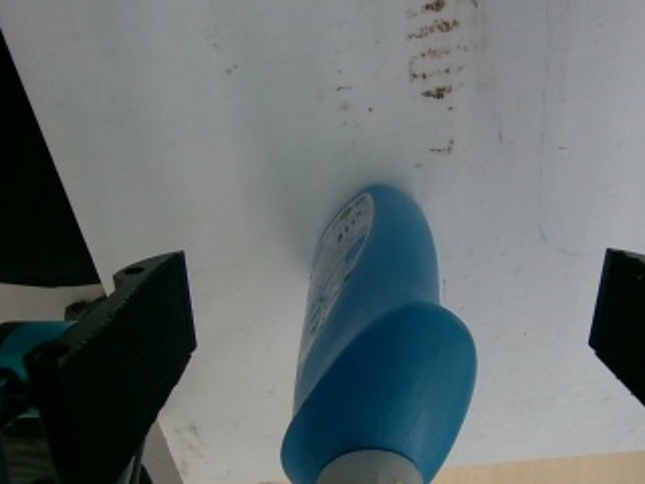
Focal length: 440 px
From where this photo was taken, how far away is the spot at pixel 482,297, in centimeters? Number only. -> 30.5
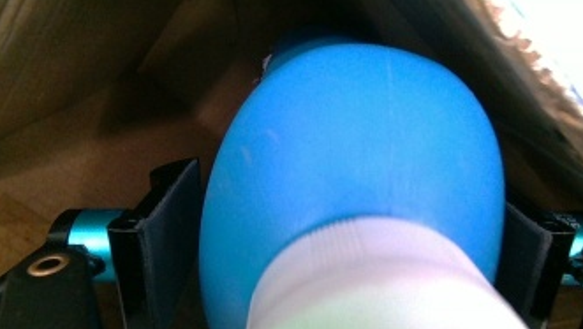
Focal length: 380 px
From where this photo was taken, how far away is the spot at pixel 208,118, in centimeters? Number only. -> 22.3
